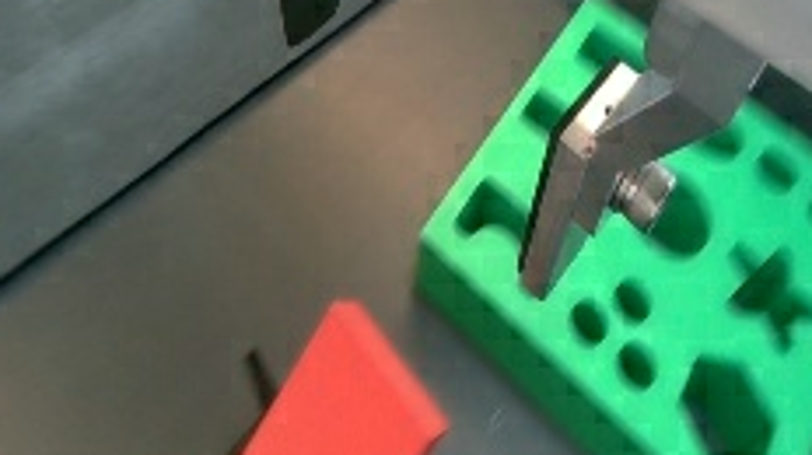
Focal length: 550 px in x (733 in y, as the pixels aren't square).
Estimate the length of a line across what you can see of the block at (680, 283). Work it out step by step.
True size: about 24.0 cm
Edge pixels: (573, 436), (790, 130)
Apparent size = sqrt((790 - 573)^2 + (436 - 130)^2) = 375 px
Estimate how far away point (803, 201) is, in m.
0.371
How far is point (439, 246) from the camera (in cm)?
33.9
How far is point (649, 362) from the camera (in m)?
0.319
